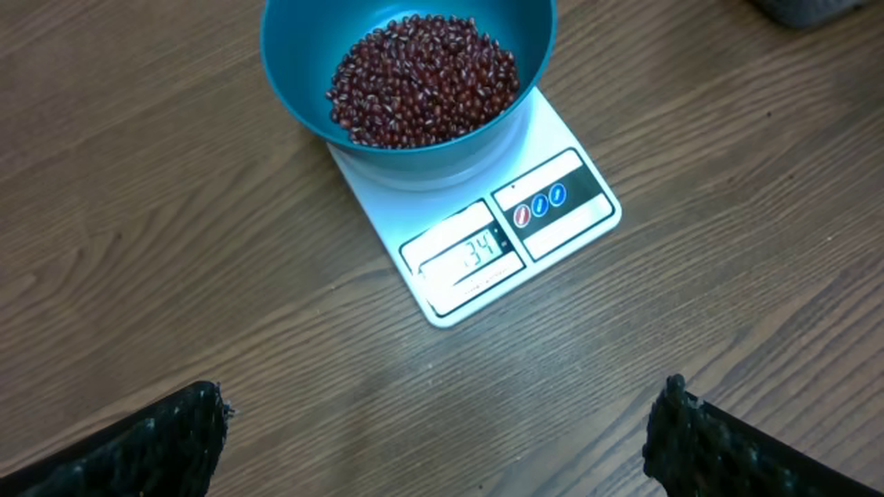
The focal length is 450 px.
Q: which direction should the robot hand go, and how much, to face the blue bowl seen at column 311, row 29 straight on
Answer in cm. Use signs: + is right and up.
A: (-8.7, 7.3)
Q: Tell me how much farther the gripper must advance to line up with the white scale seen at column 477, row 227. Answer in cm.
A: 21.1
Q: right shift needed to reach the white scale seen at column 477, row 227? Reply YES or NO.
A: YES
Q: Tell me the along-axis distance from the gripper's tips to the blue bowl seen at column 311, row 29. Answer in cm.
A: 25.5
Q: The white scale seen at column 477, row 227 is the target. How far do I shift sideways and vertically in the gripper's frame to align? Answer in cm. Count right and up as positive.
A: (2.3, -4.8)
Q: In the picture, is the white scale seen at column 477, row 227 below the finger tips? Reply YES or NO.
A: NO
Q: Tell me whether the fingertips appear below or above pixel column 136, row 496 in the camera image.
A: above
